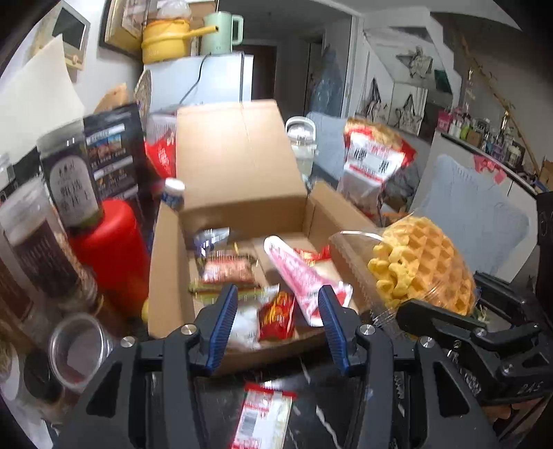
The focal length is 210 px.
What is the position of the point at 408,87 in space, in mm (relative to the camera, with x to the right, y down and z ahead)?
(1504, -1661, 1623)

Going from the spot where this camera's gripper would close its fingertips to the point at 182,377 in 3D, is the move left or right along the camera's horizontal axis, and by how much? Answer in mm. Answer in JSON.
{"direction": "left", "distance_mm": 29}

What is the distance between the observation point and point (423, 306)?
0.266ft

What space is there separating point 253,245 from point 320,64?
7.585 ft

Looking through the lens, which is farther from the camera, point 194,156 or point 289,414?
point 194,156

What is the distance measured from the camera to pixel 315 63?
217.0cm

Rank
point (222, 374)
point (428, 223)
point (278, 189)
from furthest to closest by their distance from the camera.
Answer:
1. point (278, 189)
2. point (222, 374)
3. point (428, 223)

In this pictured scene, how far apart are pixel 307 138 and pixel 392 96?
6.593 feet

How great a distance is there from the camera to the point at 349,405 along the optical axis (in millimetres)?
178

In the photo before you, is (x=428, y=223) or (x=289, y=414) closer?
(x=428, y=223)

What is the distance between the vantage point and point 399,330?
0.092 metres

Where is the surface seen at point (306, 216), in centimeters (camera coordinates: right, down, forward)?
(5.9, -3.3, 40.4)

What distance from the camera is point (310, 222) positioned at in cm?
39.2

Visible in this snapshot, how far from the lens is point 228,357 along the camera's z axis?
6.27 inches

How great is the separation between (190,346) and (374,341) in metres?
0.070

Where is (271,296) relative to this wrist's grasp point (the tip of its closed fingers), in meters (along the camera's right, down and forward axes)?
(-0.005, 0.042, 0.123)

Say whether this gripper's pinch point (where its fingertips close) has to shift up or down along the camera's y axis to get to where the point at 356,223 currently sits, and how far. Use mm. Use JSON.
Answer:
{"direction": "up", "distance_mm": 49}

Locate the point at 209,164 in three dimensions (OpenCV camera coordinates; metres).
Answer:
(-0.115, -0.121, 0.347)

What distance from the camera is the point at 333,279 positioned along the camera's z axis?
0.275 m

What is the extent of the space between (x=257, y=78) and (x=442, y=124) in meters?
3.026

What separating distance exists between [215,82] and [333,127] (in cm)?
55.9

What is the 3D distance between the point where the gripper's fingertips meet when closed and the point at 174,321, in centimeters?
10.6

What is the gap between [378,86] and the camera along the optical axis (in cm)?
156.9

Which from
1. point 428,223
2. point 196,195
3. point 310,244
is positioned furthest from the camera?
point 310,244

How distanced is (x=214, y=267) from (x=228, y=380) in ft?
0.453

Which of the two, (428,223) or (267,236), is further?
(267,236)

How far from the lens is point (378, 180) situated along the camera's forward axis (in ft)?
1.240
